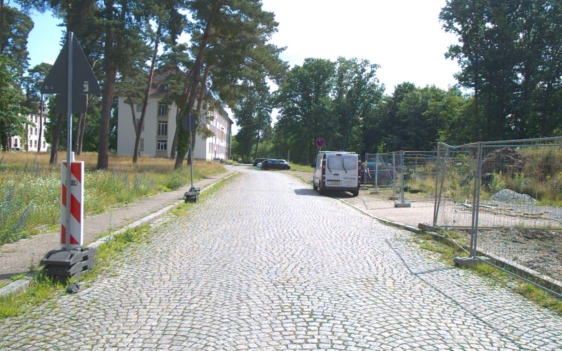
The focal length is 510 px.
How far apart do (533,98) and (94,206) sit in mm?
72806

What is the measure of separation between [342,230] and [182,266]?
5111 millimetres

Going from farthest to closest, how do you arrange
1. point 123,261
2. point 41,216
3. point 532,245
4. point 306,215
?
point 306,215, point 532,245, point 41,216, point 123,261

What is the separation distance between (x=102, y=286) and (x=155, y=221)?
6457 mm

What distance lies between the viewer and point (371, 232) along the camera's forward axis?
1147 centimetres

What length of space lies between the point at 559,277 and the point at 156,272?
17.9ft

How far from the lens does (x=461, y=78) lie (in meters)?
77.9

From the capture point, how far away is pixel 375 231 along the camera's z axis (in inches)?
462

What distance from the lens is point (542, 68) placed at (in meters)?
66.6

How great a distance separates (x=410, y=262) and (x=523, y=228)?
14.9 feet

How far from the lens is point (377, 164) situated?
25625 millimetres

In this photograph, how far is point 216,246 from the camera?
884 centimetres

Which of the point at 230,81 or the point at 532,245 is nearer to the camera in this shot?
the point at 532,245

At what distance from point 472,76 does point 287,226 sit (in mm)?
73566

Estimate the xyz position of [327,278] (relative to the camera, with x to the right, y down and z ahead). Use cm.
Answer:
(61, 129, 670)

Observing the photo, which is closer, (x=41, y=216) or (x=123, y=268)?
(x=123, y=268)

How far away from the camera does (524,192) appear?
23.5 meters

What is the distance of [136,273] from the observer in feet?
21.9

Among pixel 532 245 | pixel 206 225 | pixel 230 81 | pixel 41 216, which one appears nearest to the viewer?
pixel 41 216

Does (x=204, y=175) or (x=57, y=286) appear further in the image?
(x=204, y=175)

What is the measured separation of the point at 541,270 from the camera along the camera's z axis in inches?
293

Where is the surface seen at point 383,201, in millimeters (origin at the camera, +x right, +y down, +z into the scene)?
(4117, 1004, 20459)

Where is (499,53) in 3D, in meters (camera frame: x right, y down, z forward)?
(31.17, -16.59, 72.34)
